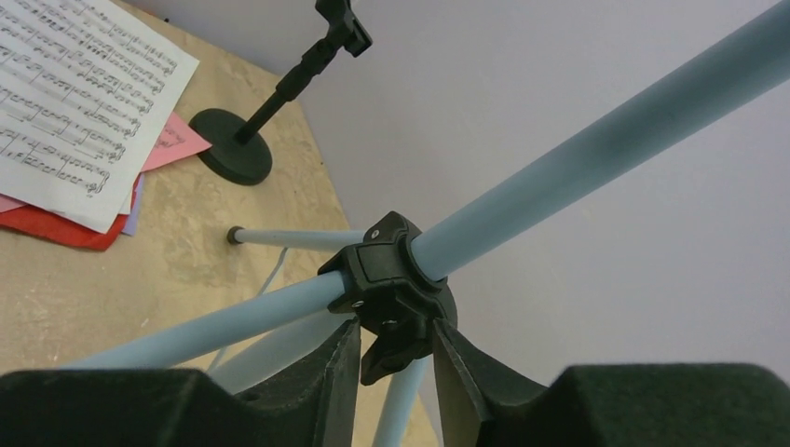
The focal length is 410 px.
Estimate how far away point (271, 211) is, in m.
0.514
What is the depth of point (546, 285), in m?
0.483
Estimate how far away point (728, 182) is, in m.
0.401
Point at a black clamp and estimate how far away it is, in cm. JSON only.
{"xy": [396, 300], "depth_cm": 14.3}
